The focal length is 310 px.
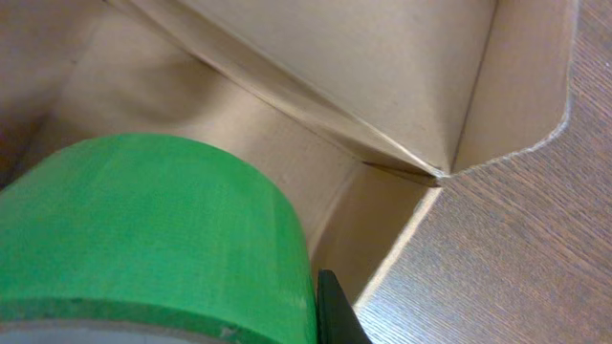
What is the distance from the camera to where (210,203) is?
0.235 ft

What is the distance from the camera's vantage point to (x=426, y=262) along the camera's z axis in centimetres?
22.3

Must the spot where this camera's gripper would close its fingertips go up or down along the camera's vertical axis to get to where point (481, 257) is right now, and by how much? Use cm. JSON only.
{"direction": "down", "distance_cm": 2.9}

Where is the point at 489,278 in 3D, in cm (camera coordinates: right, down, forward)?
(13.8, 8.0, 22.8)

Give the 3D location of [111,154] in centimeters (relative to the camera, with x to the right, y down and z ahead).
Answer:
(-4.7, -0.4, 7.6)

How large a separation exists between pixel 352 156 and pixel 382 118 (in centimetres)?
9.7

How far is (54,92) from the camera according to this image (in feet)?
0.627

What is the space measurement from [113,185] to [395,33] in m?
0.108

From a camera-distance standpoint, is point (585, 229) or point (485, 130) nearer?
point (485, 130)

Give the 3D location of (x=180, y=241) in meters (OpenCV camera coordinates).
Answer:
(-0.024, 0.014, 0.061)

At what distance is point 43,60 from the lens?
189 millimetres

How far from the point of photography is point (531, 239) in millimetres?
228

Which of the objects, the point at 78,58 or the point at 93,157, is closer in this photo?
the point at 93,157

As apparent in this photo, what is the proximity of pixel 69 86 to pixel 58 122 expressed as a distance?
2.4 centimetres

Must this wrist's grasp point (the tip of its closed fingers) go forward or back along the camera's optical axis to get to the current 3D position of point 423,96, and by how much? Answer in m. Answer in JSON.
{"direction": "forward", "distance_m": 0.023}

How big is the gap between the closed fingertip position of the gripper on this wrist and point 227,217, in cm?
3.8

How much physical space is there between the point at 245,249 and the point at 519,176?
0.752ft

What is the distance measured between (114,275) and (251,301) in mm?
25

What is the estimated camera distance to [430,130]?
11.6 cm

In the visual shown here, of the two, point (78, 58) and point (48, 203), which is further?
point (78, 58)

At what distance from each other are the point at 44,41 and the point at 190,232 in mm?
205

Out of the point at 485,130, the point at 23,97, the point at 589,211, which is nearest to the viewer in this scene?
the point at 485,130

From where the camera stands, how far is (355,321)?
63mm

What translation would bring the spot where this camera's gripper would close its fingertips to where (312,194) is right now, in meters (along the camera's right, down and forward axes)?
(0.006, -0.019, 0.117)

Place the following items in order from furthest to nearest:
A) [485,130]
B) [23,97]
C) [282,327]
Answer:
[23,97] → [485,130] → [282,327]

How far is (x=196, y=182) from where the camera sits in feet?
0.245

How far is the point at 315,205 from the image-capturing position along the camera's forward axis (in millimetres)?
213
